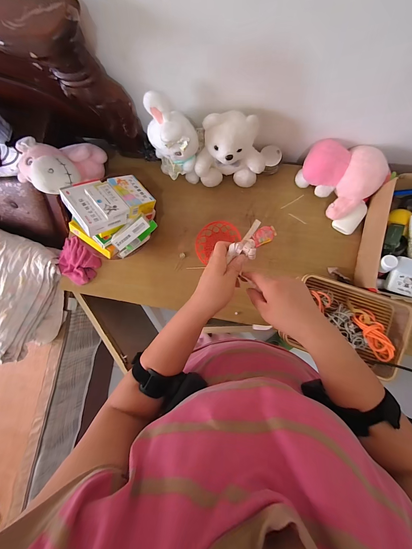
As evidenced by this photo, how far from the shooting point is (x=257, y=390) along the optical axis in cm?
27.0

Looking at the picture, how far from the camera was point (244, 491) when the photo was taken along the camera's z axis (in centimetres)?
19.1

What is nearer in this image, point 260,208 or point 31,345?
point 260,208

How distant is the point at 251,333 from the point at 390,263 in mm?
720

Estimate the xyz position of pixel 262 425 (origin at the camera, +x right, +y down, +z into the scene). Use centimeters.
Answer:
(5.7, 15.3, 23.7)

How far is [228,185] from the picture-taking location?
2.365ft

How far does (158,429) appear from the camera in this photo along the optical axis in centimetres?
24.6

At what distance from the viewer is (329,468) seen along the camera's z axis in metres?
0.208

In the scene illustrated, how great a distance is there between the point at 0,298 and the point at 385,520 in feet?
3.330

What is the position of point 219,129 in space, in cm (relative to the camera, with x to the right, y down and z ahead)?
(3.3, -34.0, 54.7)

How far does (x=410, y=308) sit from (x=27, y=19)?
946mm

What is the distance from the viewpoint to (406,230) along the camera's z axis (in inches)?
23.22

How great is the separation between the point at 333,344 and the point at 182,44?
59.5 centimetres

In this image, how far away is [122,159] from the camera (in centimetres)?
80.2

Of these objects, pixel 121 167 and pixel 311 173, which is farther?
pixel 121 167

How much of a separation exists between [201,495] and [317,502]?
9.2 centimetres

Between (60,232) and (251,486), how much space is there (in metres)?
0.878

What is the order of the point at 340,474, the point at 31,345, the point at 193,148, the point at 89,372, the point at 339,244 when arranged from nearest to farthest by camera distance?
1. the point at 340,474
2. the point at 193,148
3. the point at 339,244
4. the point at 31,345
5. the point at 89,372

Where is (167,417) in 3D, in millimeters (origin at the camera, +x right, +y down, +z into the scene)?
(-43, 158, 259)

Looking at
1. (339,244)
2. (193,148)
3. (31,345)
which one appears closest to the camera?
(193,148)

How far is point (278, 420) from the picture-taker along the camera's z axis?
0.787ft

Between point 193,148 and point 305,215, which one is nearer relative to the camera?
point 193,148

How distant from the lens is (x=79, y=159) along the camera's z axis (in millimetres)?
656
